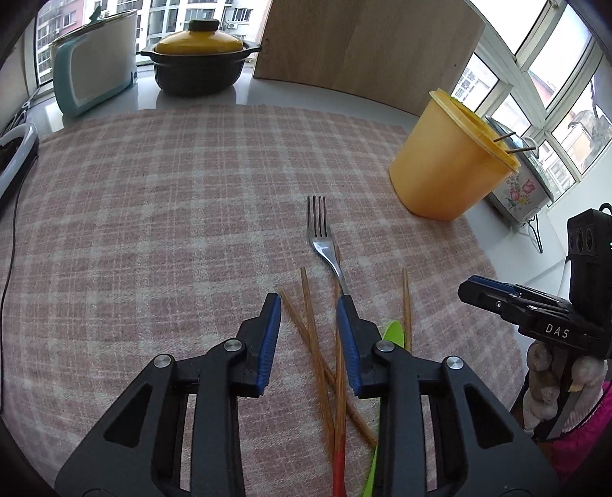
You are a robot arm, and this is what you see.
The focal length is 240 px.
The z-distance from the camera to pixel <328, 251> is twenty-one centimetres.
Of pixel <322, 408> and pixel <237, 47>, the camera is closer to pixel <322, 408>.
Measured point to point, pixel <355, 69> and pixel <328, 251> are forty-four centimetres apart.
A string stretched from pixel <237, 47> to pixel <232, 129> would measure sixteen centimetres.
